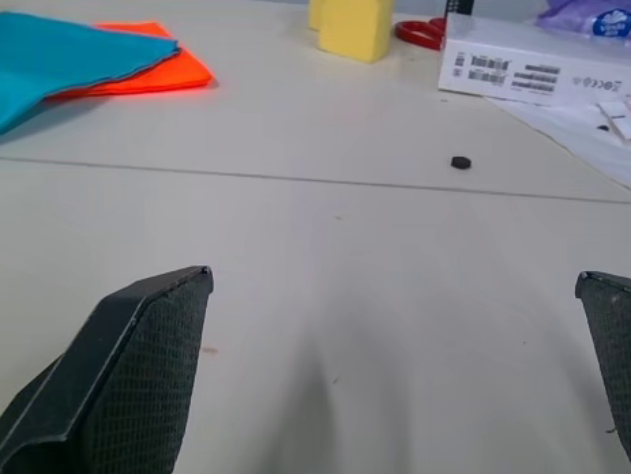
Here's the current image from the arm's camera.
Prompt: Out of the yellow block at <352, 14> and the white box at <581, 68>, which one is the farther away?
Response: yellow block

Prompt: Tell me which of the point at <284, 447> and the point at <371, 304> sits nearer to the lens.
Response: point at <284, 447>

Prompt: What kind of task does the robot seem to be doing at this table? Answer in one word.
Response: Manipulation

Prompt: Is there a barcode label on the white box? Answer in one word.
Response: Yes

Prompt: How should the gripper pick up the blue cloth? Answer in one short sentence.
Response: Pinch a loose edge of the cloth and lift it slowly.

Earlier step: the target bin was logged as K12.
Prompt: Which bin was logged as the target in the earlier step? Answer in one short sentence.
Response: The target bin was logged as K12.

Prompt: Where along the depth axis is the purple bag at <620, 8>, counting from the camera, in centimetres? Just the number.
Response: 43.0

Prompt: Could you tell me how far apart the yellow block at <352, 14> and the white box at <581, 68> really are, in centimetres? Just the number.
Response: 17.2

